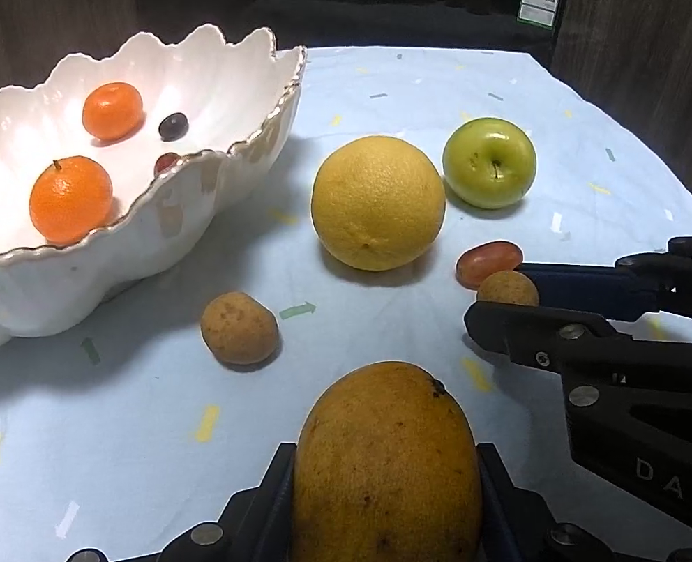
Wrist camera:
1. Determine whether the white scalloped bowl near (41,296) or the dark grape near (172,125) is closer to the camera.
The white scalloped bowl
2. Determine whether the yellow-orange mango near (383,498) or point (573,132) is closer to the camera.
The yellow-orange mango near (383,498)
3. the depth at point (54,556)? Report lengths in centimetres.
Approx. 9.5 centimetres
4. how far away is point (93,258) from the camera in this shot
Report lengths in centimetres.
Approx. 11.6 centimetres
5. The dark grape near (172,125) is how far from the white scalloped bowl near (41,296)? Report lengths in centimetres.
Approx. 18.2 centimetres
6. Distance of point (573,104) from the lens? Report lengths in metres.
Approx. 0.316 metres
